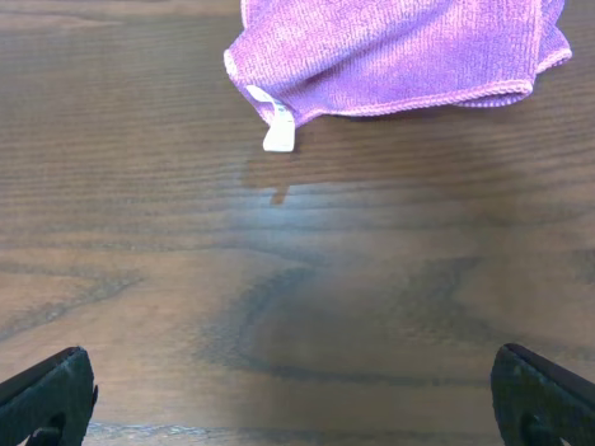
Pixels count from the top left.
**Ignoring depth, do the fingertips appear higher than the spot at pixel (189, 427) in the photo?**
yep

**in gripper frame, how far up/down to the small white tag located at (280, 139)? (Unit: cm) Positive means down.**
-2.5

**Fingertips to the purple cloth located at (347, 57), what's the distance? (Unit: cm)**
14.9

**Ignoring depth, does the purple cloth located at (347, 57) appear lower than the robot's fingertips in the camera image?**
nope

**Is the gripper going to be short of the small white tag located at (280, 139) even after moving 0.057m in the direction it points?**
yep

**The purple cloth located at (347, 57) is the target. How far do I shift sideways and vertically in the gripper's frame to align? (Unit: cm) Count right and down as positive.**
2.7, -6.3

